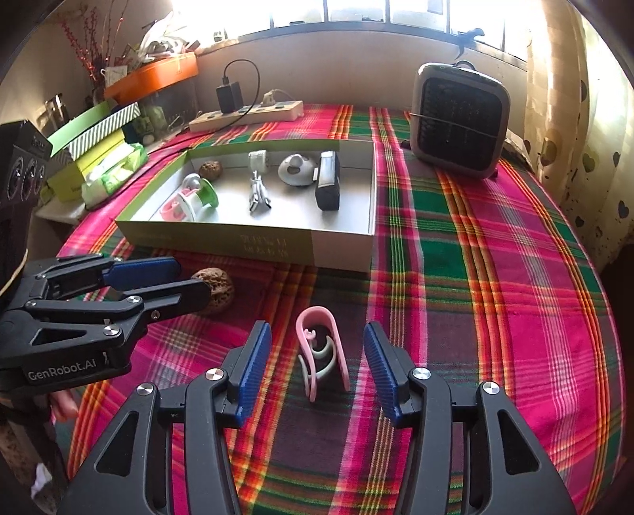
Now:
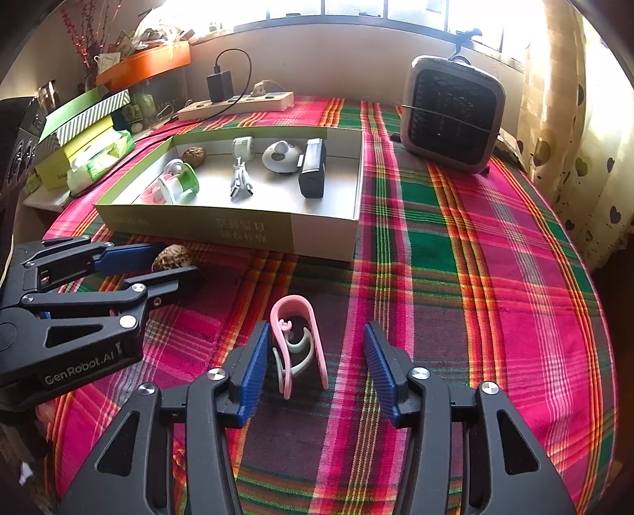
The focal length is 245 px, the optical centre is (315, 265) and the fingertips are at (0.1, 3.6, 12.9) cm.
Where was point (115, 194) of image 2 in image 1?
[134, 210]
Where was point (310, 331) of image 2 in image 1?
[333, 339]
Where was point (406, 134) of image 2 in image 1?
[415, 142]
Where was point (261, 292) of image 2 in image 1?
[285, 303]
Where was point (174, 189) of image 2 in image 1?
[193, 204]
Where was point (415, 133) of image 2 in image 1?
[424, 141]
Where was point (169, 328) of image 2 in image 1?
[197, 339]
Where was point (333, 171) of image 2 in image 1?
[347, 183]
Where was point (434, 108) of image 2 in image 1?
[442, 116]
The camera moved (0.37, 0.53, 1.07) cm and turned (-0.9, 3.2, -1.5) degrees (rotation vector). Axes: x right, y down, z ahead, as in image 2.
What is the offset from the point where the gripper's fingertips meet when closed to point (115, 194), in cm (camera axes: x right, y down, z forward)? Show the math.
In image 1: (134, 210)
Lens distortion: too large to triangulate
Depth by eye ≈ 18.0 cm
Right of the camera ≈ -20.5 cm
Down from the camera ≈ -7.3 cm
From the fingertips = (right, down, depth) − fingertips = (-20.5, -7.3, 18.0) − (0.1, 3.6, 12.9) = (-20.6, -10.9, 5.1) cm
Would closing now pinch that exact spot? no
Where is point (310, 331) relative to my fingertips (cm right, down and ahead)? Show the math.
In image 1: (333, 339)
Lens distortion: small
Corrected for the turn = (333, 339) rotated by (0.9, -3.2, 1.5) degrees = (317, 335)
Parallax in x = 317 − 310 = 7 px, too small to triangulate
Depth by eye ≈ 11.5 cm
Right of the camera = (x − centre x) × depth ÷ focal length = (310 − 315) × 11.5 ÷ 245 = -0.2 cm
Down from the camera = (y − centre y) × depth ÷ focal length = (331 − 265) × 11.5 ÷ 245 = 3.1 cm
From the fingertips = (right, down, depth) − fingertips = (-0.2, 3.1, 11.5) − (0.1, 3.6, 12.9) = (-0.3, -0.5, -1.4) cm
Would closing now pinch that exact spot? yes
